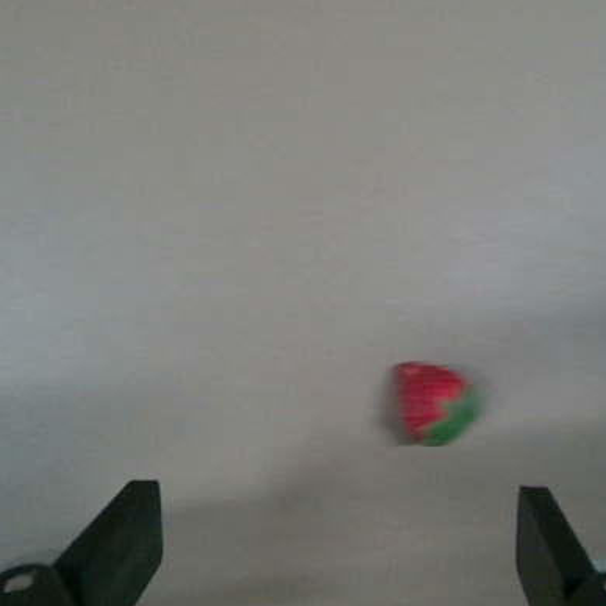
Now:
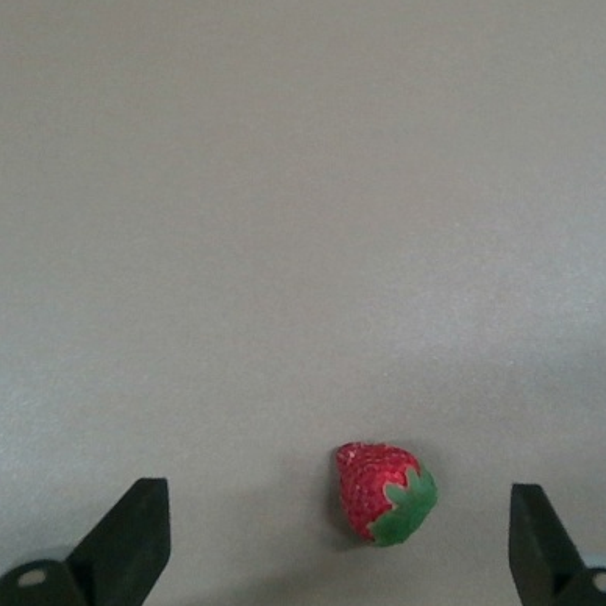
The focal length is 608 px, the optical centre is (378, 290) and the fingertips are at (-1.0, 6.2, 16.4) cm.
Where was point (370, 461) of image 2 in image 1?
[424, 379]
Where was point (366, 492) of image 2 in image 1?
[419, 402]
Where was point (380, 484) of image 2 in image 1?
[431, 398]
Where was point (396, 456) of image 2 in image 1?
[447, 377]
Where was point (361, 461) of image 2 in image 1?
[416, 378]
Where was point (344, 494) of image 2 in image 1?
[399, 400]
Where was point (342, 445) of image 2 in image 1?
[400, 363]
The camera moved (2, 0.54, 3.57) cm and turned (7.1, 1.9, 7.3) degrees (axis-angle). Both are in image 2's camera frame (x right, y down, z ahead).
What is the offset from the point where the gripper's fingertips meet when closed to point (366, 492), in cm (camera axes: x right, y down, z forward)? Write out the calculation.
In image 1: (419, 402)
Lens distortion: small
Without the rotation = (419, 402) rotated by (-7.1, -1.9, -7.3) degrees = (419, 477)
Shift in x = 419 - 366 = 53 px
Pixels from centre = 419 - 378 = 41 px
Depth = (focal length * move right - pixels from centre * move ahead) / shift = (608 * 2 - 41 * 3.57) / 53 = (1216 - 146.37) / 53 = 1069.63 / 53 = 20.2 cm
Right of the camera = (x - centre x) * depth / focal length = (366 - 378) * 20.2 / 608 = -0.4 cm
Down from the camera = (y - centre y) * depth / focal length = (492 - 290) * 20.2 / 608 = 6.7 cm
Offset = (right, down, depth) - fingertips = (-0.4, 6.7, 20.2) - (-1.0, 6.2, 16.4) = (0.6, 0.5, 3.8) cm
Would the fingertips close on that exact spot? no
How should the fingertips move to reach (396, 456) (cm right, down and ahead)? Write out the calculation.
In image 1: (447, 377)
Lens distortion: small
Without the rotation = (447, 377) rotated by (-7.1, -1.9, -7.3) degrees = (444, 447)
Shift in x = 444 - 396 = 48 px
Pixels from centre = 444 - 378 = 66 px
Depth = (focal length * move right - pixels from centre * move ahead) / shift = (608 * 2 - 66 * 3.57) / 48 = (1216 - 235.62) / 48 = 980.38 / 48 = 20.4 cm
Right of the camera = (x - centre x) * depth / focal length = (396 - 378) * 20.4 / 608 = 0.6 cm
Down from the camera = (y - centre y) * depth / focal length = (456 - 290) * 20.4 / 608 = 5.6 cm
Offset = (right, down, depth) - fingertips = (0.6, 5.6, 20.4) - (-1.0, 6.2, 16.4) = (1.6, -0.6, 4.0) cm
Would the fingertips close on that exact spot? no
